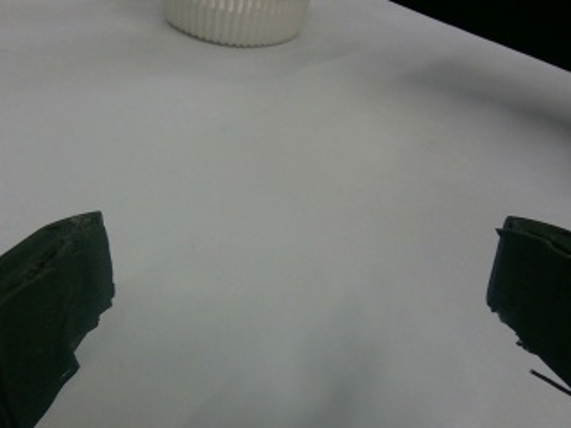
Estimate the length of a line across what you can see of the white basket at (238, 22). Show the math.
True size ≈ 12.9 cm
Edges: (170, 23), (302, 23)
Size in the image = 302 - 170 = 132 px
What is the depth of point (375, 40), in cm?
44.5
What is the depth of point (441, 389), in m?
0.152
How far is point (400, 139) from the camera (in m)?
0.288
